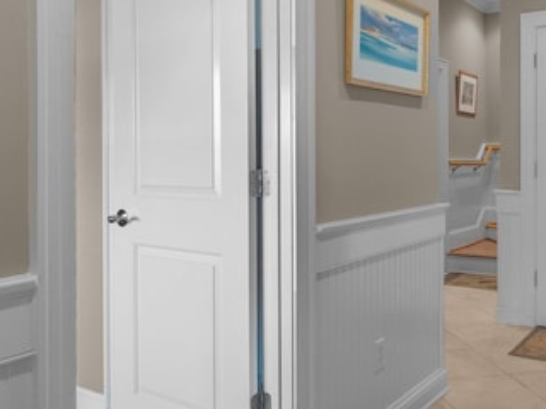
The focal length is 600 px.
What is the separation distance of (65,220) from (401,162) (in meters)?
1.54

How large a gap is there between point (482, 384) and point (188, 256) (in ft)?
5.54

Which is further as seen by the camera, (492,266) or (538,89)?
(492,266)

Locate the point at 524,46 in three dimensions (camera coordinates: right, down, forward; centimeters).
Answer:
(165, -103, 368)

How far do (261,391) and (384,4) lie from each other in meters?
1.49

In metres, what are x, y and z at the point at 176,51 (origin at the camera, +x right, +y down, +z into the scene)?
(-0.33, -0.54, 2.15)

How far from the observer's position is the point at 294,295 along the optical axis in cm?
191

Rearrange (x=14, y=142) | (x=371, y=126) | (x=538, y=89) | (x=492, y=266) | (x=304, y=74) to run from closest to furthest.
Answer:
(x=14, y=142), (x=304, y=74), (x=371, y=126), (x=538, y=89), (x=492, y=266)

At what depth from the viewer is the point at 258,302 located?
2.00 metres

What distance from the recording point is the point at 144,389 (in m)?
2.36

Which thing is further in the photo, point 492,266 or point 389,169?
point 492,266

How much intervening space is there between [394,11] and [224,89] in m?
0.84

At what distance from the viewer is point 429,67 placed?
2.61 metres

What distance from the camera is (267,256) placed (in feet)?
6.44

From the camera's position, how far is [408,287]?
2559 millimetres

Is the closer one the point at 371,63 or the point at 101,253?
the point at 371,63

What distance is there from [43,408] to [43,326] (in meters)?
0.16

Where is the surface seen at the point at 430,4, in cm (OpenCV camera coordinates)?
(73, -92, 264)

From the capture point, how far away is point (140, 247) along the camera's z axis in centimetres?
233

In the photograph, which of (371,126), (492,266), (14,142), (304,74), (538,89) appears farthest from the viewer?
(492,266)

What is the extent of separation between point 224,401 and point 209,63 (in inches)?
44.2

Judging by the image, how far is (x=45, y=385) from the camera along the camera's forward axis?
1247 millimetres

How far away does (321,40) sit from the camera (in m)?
1.98
